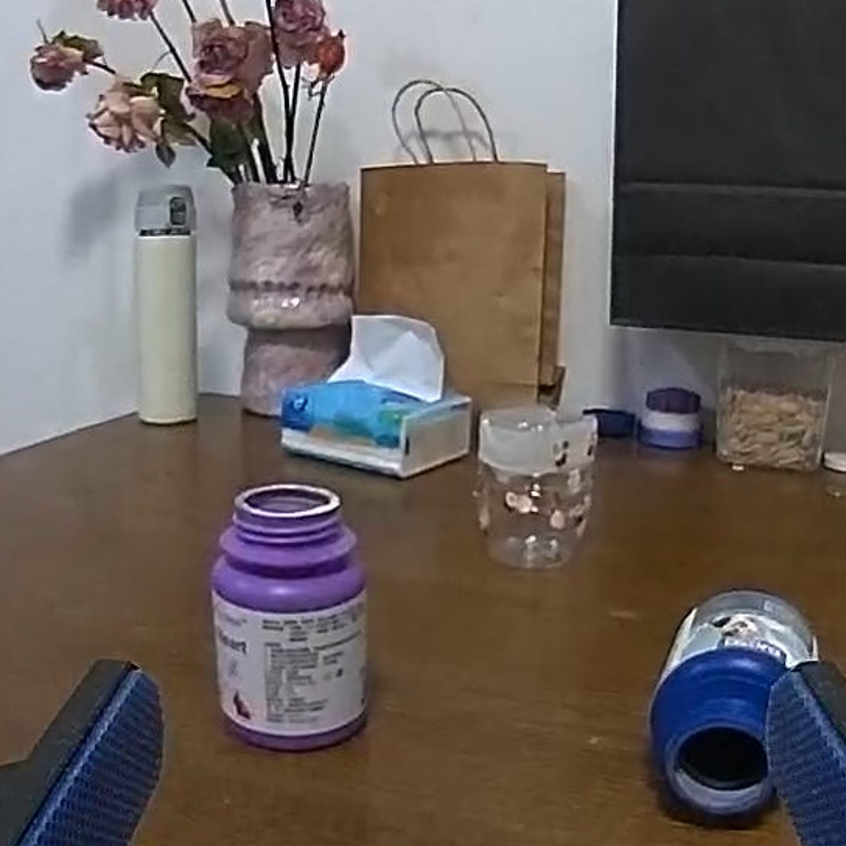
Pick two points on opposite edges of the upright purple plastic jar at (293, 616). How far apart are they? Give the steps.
True size ~ 6.1 cm
Opposite edges: (212, 618), (366, 615)
Size in the image = sqrt((366 - 212)**2 + (618 - 615)**2) = 154 px
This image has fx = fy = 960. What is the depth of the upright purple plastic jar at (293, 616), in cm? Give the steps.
Distance from the camera = focal length * true size / size in the image = 960 * 6.1 / 154 = 38.0 cm
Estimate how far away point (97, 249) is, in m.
1.151
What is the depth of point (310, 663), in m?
0.361
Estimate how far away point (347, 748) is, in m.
0.374
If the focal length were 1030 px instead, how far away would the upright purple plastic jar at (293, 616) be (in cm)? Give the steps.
Distance from the camera = focal length * true size / size in the image = 1030 * 6.1 / 154 = 40.8 cm
